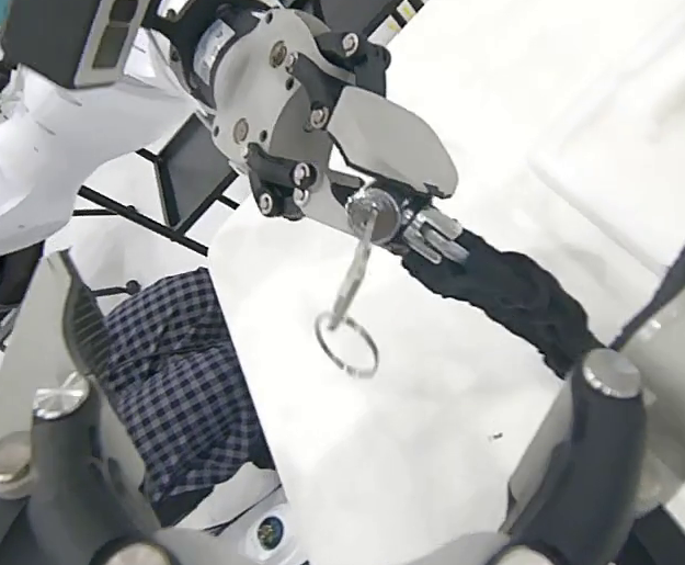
The scene depth at point (322, 214) is twenty-one centimetres.
Comparing point (635, 74) with point (99, 239), the nearer to the camera is point (635, 74).
The Euclidean distance from point (322, 214) to point (635, 74) measures thirty-six centimetres.
The depth of point (491, 213) is forty-nine centimetres.
